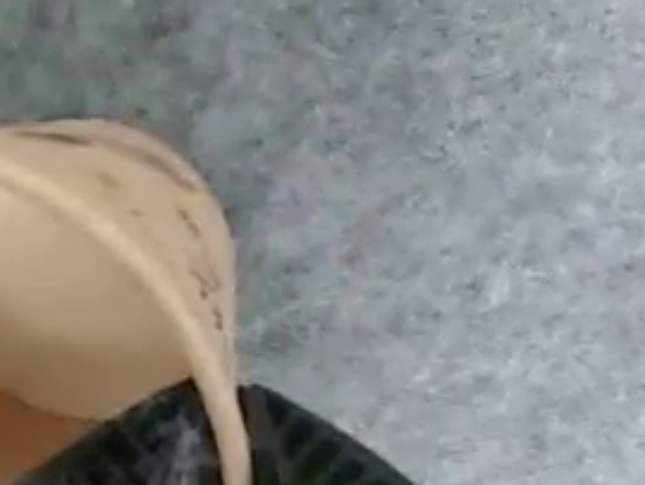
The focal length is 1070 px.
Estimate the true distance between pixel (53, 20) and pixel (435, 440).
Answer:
0.108 m
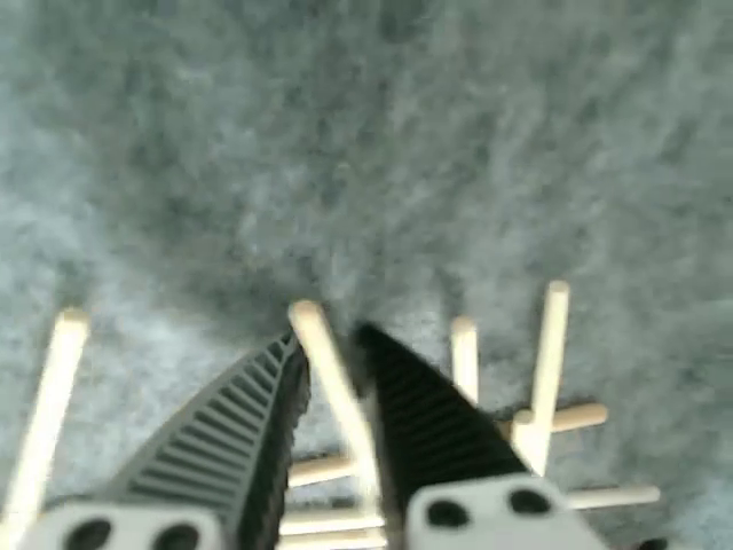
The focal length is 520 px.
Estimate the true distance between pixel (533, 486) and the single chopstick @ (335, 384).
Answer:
0.058 m
